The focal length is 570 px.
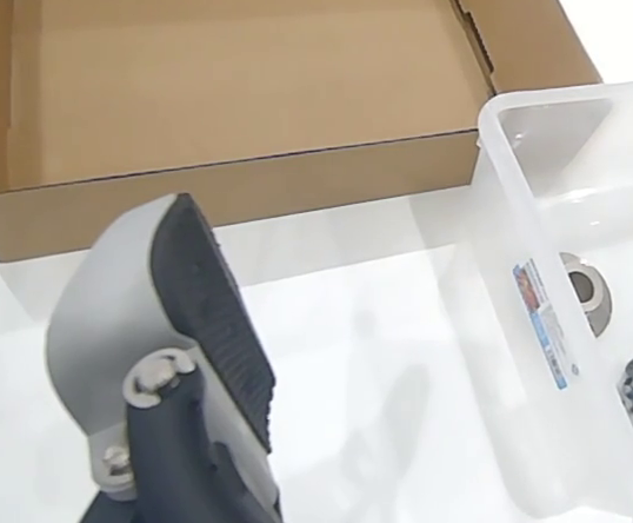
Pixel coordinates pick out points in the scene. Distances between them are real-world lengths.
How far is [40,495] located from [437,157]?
9.54 inches

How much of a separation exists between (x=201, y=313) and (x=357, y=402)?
0.199 m

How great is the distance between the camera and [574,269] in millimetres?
298

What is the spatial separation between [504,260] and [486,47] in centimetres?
16.4

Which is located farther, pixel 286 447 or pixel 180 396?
pixel 286 447

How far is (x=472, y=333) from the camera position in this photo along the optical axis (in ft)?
0.995

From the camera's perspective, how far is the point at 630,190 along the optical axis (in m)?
0.344

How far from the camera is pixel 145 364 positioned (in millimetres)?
93

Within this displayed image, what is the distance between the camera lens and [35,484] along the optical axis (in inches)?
10.97

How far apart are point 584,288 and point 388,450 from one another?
14.0 centimetres

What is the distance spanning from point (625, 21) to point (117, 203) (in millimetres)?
399

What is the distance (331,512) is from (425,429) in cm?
5.8

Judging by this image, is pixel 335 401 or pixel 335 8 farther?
pixel 335 8

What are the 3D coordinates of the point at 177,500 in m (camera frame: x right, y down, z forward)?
(-0.017, 0.030, 0.079)

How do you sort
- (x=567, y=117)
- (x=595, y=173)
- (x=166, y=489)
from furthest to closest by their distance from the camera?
(x=595, y=173) > (x=567, y=117) > (x=166, y=489)

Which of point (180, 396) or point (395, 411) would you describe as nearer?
point (180, 396)

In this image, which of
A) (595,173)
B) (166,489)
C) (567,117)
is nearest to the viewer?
(166,489)

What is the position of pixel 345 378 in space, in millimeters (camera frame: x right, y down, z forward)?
(15, 59, 294)

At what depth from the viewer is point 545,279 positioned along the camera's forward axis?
0.220 m

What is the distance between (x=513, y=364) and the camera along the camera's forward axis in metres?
0.296

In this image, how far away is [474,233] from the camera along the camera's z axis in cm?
32.3

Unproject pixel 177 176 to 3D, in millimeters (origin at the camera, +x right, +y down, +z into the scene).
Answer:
(-62, -39, 272)

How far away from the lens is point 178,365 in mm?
92
